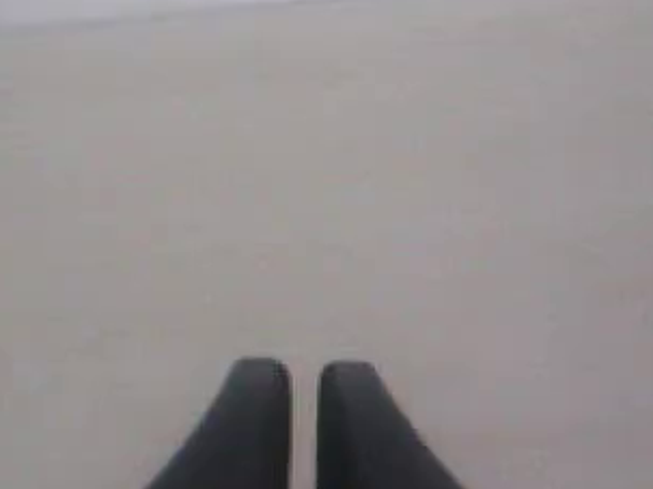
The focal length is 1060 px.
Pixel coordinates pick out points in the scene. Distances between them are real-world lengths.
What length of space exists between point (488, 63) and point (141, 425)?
286mm

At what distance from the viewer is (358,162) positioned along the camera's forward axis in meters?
0.50

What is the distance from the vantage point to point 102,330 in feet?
1.38

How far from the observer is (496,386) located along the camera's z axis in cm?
37.2

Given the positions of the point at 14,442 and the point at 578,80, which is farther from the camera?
the point at 578,80

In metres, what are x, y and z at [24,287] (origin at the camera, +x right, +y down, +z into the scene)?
(-0.128, 0.018, 0.450)

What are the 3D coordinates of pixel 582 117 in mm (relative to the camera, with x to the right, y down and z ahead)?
(122, -61, 505)

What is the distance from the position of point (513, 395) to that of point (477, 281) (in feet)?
0.21

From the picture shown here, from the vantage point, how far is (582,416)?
0.36 meters

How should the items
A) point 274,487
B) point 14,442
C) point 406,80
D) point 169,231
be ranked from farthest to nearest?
1. point 406,80
2. point 169,231
3. point 14,442
4. point 274,487

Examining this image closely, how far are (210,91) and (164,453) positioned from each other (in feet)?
0.84

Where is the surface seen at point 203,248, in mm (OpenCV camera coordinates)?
(-53, 2, 457)

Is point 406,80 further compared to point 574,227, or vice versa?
point 406,80

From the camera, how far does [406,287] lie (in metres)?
0.42

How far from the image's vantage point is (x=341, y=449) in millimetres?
96

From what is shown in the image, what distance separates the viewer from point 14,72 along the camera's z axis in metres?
0.62

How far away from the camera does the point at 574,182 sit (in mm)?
463

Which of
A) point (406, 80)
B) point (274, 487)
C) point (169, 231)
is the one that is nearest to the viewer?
point (274, 487)

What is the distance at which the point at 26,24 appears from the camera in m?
0.65

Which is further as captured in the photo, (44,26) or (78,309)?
(44,26)

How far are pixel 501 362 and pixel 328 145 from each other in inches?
6.72

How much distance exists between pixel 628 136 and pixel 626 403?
0.17 meters

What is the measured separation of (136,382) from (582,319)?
0.17m
